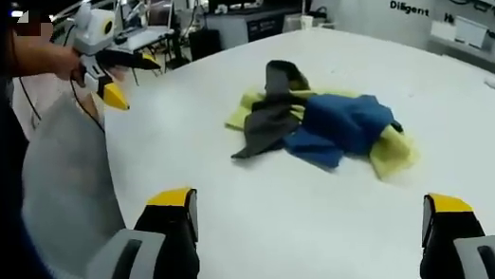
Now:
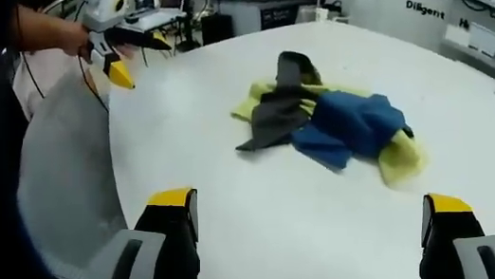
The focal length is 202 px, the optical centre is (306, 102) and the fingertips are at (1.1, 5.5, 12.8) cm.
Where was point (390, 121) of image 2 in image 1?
[378, 119]
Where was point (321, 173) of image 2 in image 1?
[315, 173]
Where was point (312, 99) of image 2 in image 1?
[301, 104]
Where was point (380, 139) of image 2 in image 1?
[370, 136]
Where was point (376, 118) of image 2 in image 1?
[365, 116]
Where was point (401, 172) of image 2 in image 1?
[392, 165]
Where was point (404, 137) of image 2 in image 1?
[393, 132]
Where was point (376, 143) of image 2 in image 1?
[367, 140]
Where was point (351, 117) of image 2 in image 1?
[340, 117]
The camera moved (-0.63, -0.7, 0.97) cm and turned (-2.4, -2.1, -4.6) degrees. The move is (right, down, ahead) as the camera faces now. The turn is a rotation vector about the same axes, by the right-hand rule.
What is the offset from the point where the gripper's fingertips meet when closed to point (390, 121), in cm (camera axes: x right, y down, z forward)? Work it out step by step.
In image 1: (378, 119)
Lens distortion: small
Corrected for the turn = (378, 119) rotated by (2.4, 2.1, 4.6) degrees = (385, 117)
Shift in x = 385 - 390 = -5 px, too small to triangulate
Depth by eye: about 26.2 cm
Right of the camera: about 11.6 cm
Down from the camera: about 2.6 cm
From the fingertips = (right, down, depth) - fingertips = (11.6, 2.6, 26.2) - (1.1, 5.5, 12.8) = (10.5, -2.9, 13.4) cm
Between the fingers? no
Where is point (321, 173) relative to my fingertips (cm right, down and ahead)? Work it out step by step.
In image 1: (315, 173)
Lens distortion: small
Corrected for the turn = (315, 173) rotated by (2.4, 2.1, 4.6) degrees = (317, 165)
Shift in y = 165 - 173 = -8 px, too small to triangulate
Depth by eye: about 26.1 cm
Right of the camera: about 2.0 cm
Down from the camera: about 9.5 cm
From the fingertips = (right, down, depth) - fingertips = (2.0, 9.5, 26.1) - (1.1, 5.5, 12.8) = (0.9, 4.0, 13.3) cm
Between the fingers? no
